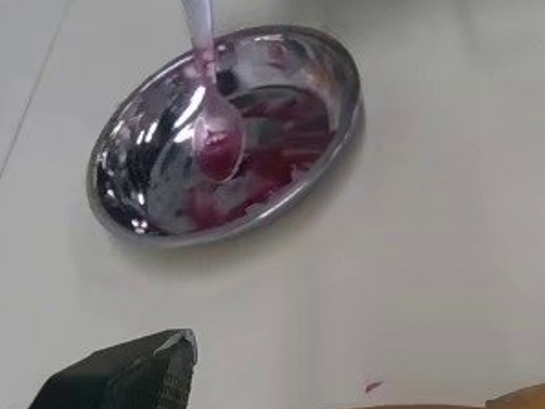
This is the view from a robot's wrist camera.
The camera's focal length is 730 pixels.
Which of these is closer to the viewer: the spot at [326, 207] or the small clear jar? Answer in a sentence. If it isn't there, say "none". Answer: none
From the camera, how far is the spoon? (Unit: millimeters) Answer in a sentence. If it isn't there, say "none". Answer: The camera is 387 mm from the spoon.
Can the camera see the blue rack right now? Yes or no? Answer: No
